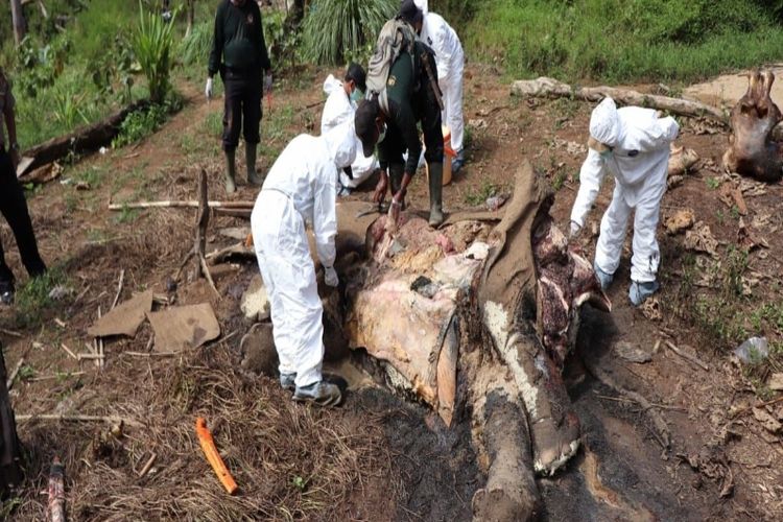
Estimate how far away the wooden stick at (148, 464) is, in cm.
400.4
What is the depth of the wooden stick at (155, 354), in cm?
486.3
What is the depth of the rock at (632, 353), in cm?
518.4
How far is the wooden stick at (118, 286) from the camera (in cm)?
562.9
